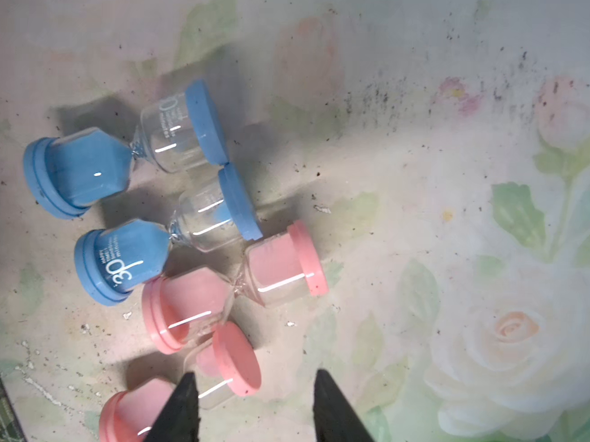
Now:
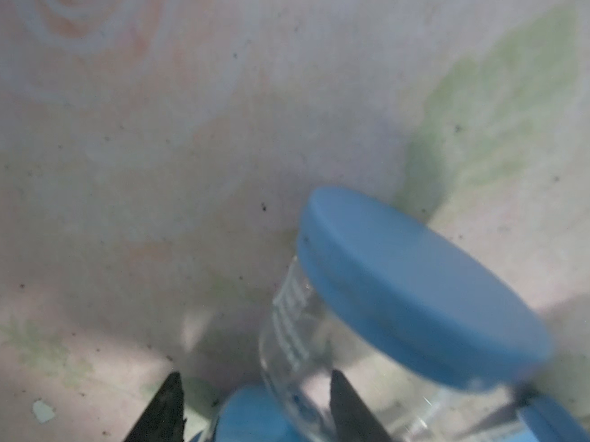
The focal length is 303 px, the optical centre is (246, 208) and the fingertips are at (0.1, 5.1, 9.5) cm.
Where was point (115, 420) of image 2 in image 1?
[12, 172]
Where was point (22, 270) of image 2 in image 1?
out of view
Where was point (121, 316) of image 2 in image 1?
[37, 94]
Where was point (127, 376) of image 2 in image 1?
[30, 137]
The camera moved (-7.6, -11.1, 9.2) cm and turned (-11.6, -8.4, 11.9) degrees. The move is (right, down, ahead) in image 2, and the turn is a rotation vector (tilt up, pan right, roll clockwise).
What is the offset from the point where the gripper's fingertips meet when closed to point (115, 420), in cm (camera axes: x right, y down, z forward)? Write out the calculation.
In image 1: (12, 172)
Lens distortion: small
Corrected for the turn = (12, 172) rotated by (11.6, 8.4, -11.9) degrees = (63, 157)
Parallax in y = 157 - 420 = -263 px
Pixels from centre = 157 - 208 = -51 px
Depth = (focal length · move down - pixels from centre · move ahead) / parallax = (303 · (-11.1) - (-51) · 9.2) / (-263) = (-3363.3 - (-469.2)) / (-263) = -2894.1 / (-263) = 11.0 cm
Right of the camera ≈ -4.8 cm
Down from the camera ≈ 7.2 cm
Offset = (right, down, depth) - fingertips = (-4.8, 7.2, 11.0) - (0.1, 5.1, 9.5) = (-4.9, 2.1, 1.5) cm
Is that point where the fingertips would close? no
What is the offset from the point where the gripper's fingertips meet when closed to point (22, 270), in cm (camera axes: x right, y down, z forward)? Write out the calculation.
In image 1: out of view, so can't triangulate
Estimated depth ≈ 9.4 cm
Right of the camera = (x - centre x) · depth / focal length = (22 - 246) · 9.4 / 303 = -6.9 cm
Down from the camera = (y - centre y) · depth / focal length = (270 - 208) · 9.4 / 303 = 1.9 cm
Offset = (right, down, depth) - fingertips = (-6.9, 1.9, 9.4) - (0.1, 5.1, 9.5) = (-7.0, -3.2, -0.1) cm
Is that point where the fingertips would close? no
